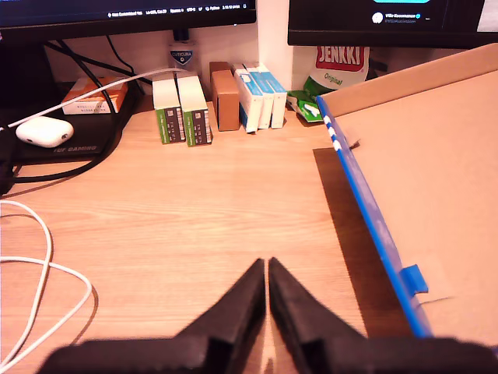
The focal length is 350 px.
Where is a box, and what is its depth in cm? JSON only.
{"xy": [165, 95], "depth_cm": 47.0}
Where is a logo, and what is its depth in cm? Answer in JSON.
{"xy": [346, 58], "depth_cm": 51.5}
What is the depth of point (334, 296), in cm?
26.7
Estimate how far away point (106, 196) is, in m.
0.371
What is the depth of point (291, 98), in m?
0.556
